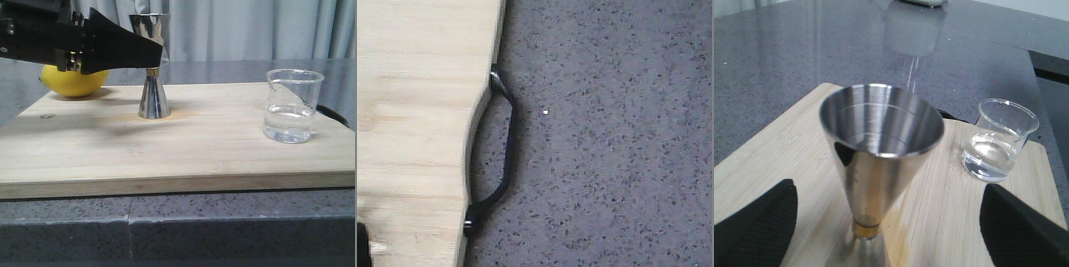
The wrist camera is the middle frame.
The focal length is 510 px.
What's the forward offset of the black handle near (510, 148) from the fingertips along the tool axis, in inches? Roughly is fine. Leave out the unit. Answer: 7
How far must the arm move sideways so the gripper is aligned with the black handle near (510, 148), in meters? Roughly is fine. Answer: 0.04 left
